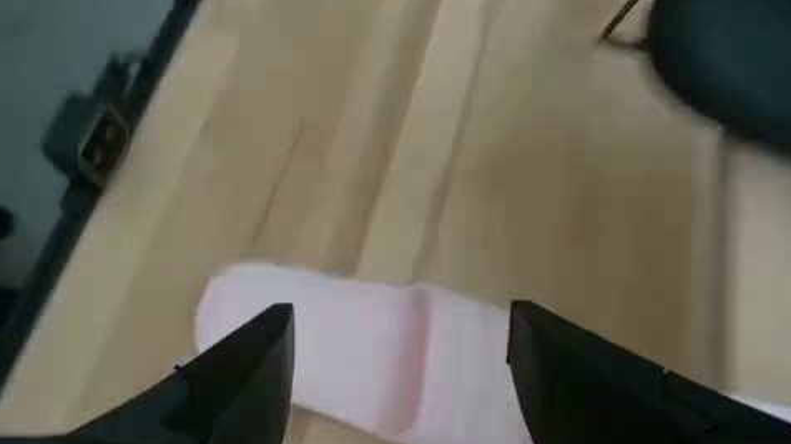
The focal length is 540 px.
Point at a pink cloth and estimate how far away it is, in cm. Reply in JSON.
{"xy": [363, 353], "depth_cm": 32.3}
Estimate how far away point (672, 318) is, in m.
0.381
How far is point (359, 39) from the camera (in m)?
0.439
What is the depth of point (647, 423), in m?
0.064
